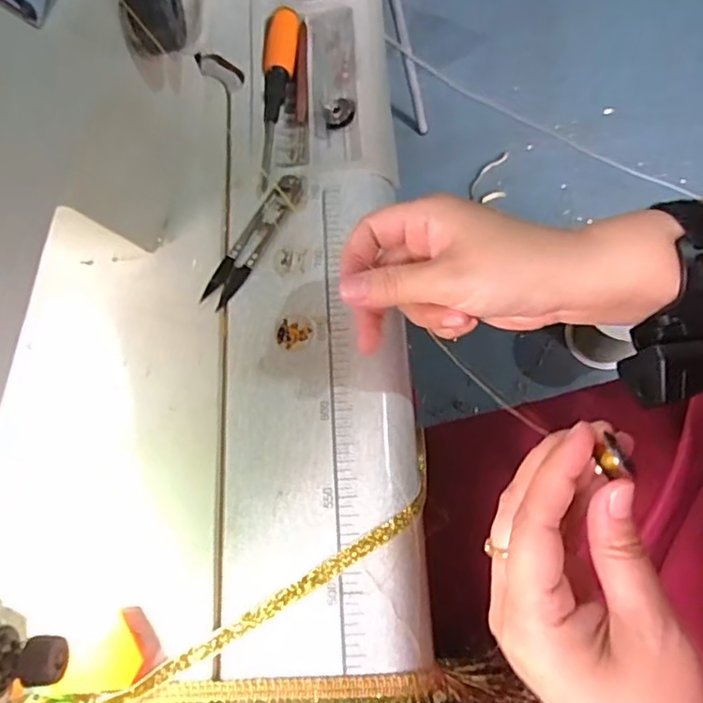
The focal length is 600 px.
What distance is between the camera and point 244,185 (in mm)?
408

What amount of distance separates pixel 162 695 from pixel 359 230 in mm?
266

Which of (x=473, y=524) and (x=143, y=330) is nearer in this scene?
(x=143, y=330)

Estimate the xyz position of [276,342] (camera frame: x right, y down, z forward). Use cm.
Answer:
(-4.6, -0.6, 37.3)

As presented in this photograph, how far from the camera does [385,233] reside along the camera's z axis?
325 millimetres

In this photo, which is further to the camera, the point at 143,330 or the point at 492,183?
the point at 492,183

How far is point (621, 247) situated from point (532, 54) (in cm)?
127.8

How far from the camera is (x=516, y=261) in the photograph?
285 mm

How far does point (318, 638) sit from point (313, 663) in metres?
0.012

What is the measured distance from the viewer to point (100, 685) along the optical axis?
309mm

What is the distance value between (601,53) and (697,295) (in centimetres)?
127.7

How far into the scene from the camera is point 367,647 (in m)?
0.313

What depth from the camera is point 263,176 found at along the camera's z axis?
0.407 m

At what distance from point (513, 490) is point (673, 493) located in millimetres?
221

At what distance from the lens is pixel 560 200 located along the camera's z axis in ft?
3.783

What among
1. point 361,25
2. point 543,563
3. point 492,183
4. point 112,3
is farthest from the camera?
point 492,183

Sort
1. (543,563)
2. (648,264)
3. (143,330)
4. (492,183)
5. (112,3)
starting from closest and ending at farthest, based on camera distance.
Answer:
(543,563) → (648,264) → (112,3) → (143,330) → (492,183)

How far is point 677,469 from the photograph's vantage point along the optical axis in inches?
16.08

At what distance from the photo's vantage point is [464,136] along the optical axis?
3.978 feet

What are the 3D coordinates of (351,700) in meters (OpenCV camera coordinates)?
(0.000, 0.176, 0.302)

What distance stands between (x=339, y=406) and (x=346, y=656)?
0.439ft

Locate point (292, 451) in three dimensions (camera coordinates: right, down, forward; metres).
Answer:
(-0.034, 0.058, 0.350)

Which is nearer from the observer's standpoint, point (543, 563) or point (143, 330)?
point (543, 563)
